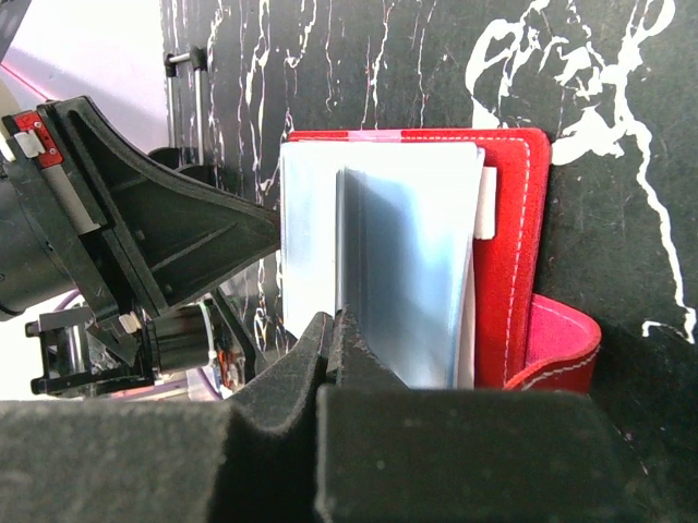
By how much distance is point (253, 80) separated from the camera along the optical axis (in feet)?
0.983

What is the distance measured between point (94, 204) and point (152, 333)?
261 mm

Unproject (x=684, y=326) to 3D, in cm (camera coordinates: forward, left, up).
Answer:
(9.0, -6.6, -1.3)

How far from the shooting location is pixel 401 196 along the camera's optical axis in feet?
0.502

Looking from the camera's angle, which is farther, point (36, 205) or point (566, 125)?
point (36, 205)

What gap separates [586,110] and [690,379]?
0.060 m

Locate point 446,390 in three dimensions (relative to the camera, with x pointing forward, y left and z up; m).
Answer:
(0.034, -0.007, -0.009)

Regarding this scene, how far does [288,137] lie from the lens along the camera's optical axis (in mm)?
255

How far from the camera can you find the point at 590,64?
0.332 feet

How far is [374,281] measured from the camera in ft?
0.556

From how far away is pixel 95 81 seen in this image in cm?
60.4

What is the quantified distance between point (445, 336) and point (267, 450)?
0.099 meters

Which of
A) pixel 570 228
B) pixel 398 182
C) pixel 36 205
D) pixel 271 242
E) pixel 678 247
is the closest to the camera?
pixel 678 247

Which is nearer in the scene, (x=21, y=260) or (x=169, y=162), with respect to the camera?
(x=21, y=260)

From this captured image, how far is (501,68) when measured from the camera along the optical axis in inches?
4.87

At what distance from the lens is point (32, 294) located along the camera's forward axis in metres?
0.205

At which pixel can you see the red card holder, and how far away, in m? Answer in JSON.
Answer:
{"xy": [512, 251], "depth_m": 0.121}

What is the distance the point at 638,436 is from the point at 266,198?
24.5 centimetres
